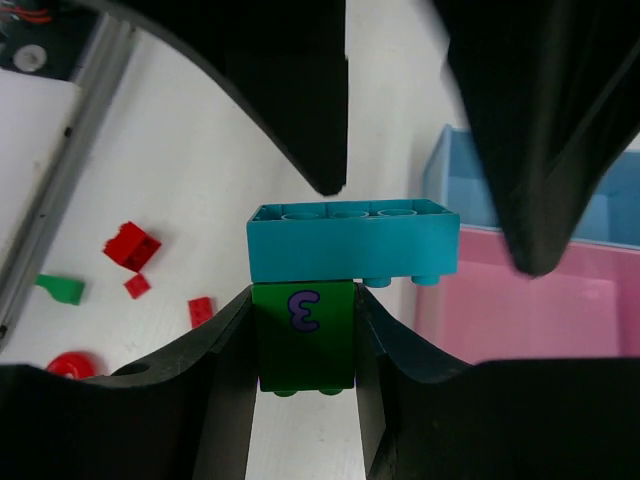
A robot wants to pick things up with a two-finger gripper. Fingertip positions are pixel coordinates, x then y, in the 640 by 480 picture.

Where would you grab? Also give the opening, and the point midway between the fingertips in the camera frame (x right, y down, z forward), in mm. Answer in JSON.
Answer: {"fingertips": [[55, 316], [70, 266]], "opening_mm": 42, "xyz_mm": [-214, 40, 323]}

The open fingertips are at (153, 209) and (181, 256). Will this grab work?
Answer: No

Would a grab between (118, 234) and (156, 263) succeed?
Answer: Yes

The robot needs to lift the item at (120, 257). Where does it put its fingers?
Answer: [[95, 250], [181, 246]]

